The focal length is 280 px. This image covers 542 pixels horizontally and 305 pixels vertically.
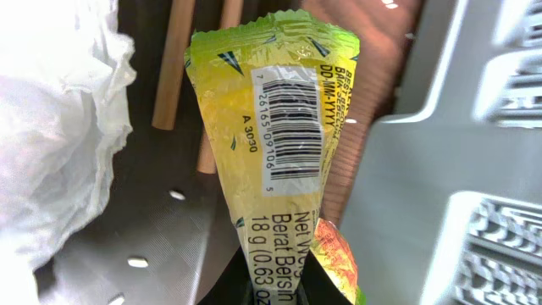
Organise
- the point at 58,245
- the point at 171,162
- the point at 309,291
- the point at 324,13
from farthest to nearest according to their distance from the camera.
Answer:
1. the point at 324,13
2. the point at 171,162
3. the point at 58,245
4. the point at 309,291

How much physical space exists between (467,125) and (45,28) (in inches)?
6.48

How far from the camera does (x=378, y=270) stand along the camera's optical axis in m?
0.14

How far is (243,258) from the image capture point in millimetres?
73

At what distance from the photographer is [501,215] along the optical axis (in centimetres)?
11.9

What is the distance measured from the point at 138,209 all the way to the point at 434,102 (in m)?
0.15

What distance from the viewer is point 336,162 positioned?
0.17m

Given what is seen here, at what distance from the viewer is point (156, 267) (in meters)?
0.11

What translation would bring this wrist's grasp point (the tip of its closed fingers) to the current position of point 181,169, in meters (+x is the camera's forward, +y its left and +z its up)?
(0.017, 0.036, 0.027)

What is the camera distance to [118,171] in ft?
0.33

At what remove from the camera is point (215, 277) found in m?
0.12

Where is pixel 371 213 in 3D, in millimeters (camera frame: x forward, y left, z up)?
(157, -56, -34)

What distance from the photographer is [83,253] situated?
97 mm

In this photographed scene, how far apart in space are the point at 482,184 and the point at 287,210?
10.5 cm

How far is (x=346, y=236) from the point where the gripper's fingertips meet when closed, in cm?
8.5

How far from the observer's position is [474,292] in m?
0.12

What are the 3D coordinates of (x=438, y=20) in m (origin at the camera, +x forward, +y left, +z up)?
(0.177, -0.107, 0.086)

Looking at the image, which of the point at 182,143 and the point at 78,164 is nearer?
the point at 78,164

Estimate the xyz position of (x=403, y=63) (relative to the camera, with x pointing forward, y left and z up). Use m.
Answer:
(0.190, -0.090, 0.062)

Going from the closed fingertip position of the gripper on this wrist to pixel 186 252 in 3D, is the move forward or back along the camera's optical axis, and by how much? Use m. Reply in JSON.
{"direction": "forward", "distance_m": 0.023}

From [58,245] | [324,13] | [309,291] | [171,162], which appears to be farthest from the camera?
[324,13]

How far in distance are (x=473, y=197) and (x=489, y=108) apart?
44 millimetres

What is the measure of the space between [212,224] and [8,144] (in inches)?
2.99

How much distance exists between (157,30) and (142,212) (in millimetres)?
70

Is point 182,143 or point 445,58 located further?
point 445,58

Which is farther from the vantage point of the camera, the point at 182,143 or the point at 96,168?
the point at 182,143

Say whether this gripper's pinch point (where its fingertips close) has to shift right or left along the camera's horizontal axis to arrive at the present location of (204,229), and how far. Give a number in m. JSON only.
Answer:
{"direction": "left", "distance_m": 0.029}
